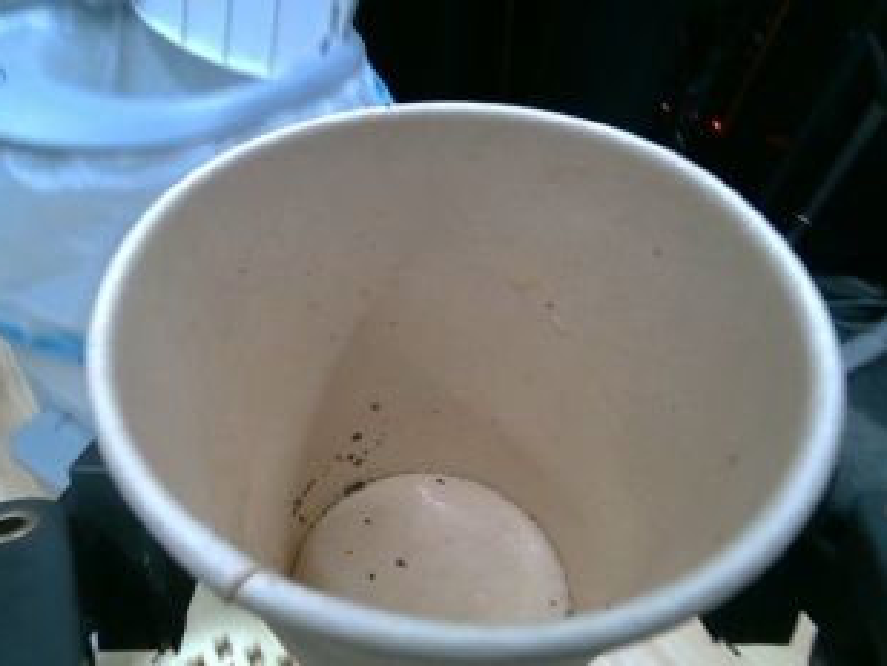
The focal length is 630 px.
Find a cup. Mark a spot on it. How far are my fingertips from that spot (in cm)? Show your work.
Where the fingertips would meet: pixel (412, 380), depth ≈ 11.2 cm
Cup: pixel (446, 417), depth ≈ 14.9 cm
Forward = object depth - fingertip depth = 14.9 - 11.2 = 3.7 cm
Right of the fingertips ≈ 1.1 cm
Down from the fingertips ≈ 1.1 cm
Distance = sqrt(forward^2 + right^2 + down^2) = sqrt(3.7^2 + 1.1^2 + 1.1^2) = 4.0 cm
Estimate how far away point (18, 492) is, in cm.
38.6
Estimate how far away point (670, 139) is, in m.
1.82
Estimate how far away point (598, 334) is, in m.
0.10
